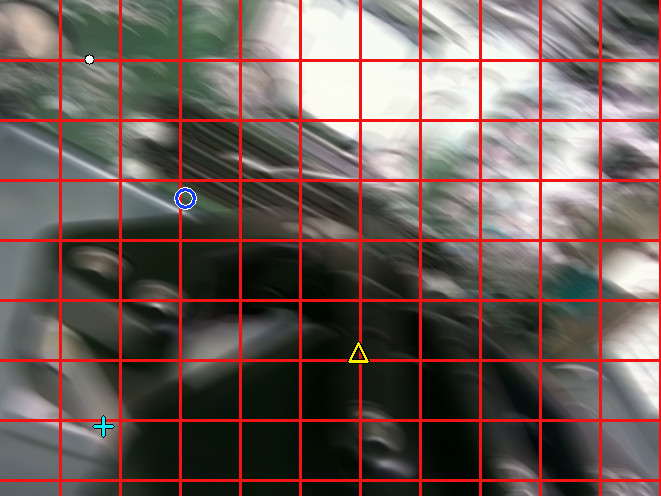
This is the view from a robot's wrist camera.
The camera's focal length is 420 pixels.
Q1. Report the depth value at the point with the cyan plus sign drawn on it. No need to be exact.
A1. 66 mm

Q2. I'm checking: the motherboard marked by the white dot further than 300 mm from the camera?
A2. no

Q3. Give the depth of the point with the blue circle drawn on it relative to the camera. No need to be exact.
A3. 200 mm

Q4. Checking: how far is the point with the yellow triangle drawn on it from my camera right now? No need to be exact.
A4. 75 mm

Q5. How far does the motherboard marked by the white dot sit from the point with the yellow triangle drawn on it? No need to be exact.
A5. 169 mm

